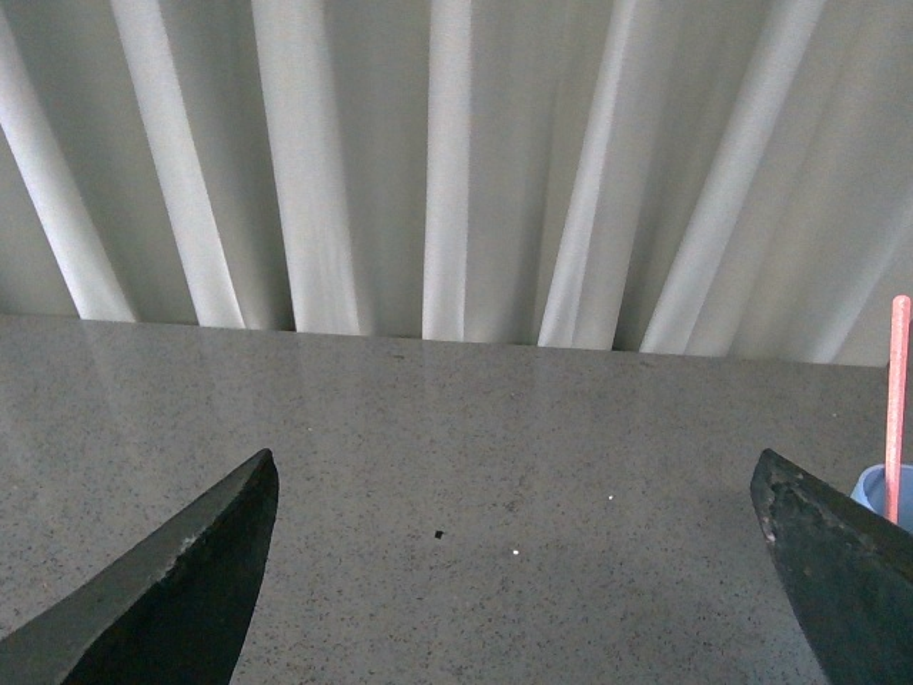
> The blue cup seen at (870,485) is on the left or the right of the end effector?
right
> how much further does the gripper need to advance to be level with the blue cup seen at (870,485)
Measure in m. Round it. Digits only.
0.19
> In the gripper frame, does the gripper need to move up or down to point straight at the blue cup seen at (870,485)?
down
